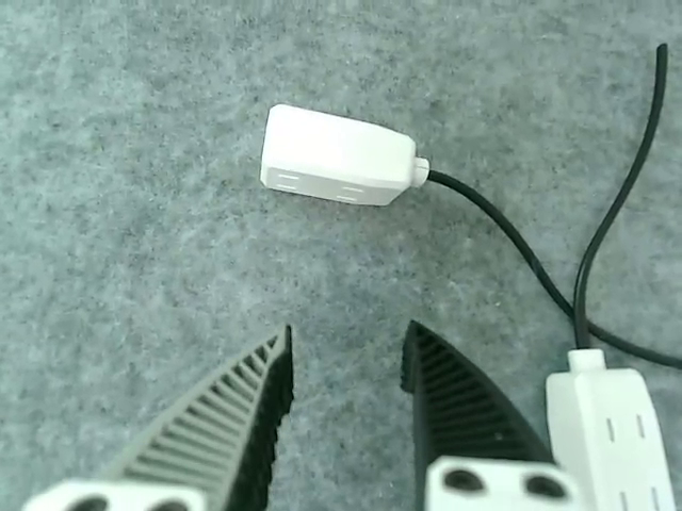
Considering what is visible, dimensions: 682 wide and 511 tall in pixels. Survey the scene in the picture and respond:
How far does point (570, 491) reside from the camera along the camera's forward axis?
73 mm

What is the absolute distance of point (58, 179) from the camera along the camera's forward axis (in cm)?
17.1

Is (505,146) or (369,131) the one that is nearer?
(369,131)

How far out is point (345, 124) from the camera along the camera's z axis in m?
0.156

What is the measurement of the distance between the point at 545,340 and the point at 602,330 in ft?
0.074

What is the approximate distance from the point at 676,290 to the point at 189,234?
0.188m

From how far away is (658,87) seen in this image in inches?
8.18

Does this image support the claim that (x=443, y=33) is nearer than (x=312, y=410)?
No

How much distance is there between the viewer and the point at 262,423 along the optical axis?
0.096 meters

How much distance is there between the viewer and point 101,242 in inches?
6.64

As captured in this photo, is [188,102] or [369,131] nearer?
[369,131]

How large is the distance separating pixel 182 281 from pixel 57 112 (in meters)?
0.079

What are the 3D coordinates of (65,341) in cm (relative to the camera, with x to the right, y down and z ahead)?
(-9.1, 2.8, 16.1)

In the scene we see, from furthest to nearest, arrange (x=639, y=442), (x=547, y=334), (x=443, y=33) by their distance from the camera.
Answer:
(x=443, y=33), (x=547, y=334), (x=639, y=442)

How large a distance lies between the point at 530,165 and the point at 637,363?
86mm

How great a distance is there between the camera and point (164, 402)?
0.528ft

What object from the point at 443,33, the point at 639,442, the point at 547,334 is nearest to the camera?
the point at 639,442

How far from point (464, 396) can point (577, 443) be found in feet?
0.271

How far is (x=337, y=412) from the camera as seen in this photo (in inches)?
6.54

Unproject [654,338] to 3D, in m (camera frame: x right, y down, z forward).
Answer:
(0.121, 0.031, 0.184)

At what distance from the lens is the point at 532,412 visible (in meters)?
0.174

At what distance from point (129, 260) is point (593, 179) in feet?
0.593

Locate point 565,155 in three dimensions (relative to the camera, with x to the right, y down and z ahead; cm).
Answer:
(9.2, -4.1, 19.6)
